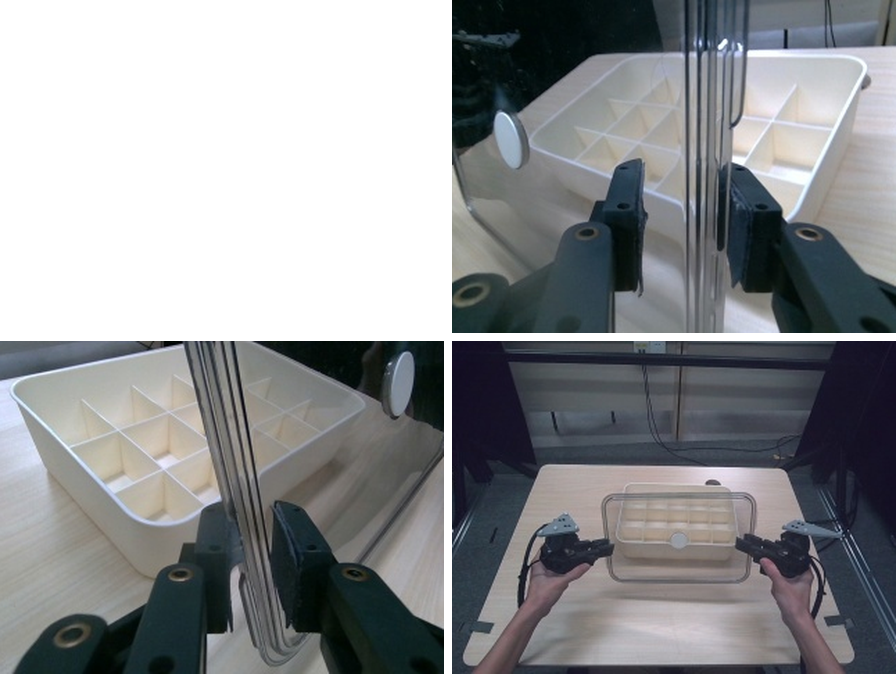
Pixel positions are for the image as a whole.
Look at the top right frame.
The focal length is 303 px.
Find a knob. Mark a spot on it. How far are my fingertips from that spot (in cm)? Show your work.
Where the fingertips would meet: at (676, 183), depth ~ 11.2 cm
Knob: at (511, 140), depth ~ 21.2 cm
Forward = object depth - fingertip depth = 21.2 - 11.2 = 10.0 cm
Right of the fingertips ~ -10.9 cm
Down from the fingertips ~ -2.4 cm
Distance = sqrt(forward**2 + right**2 + down**2) = sqrt(10.0**2 + (-10.9)**2 + (-2.4)**2) = 15.0 cm
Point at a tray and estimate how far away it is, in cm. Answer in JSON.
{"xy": [817, 77], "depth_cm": 28.3}
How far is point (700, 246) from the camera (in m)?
0.088
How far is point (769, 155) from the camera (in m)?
0.283
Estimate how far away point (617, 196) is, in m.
0.083
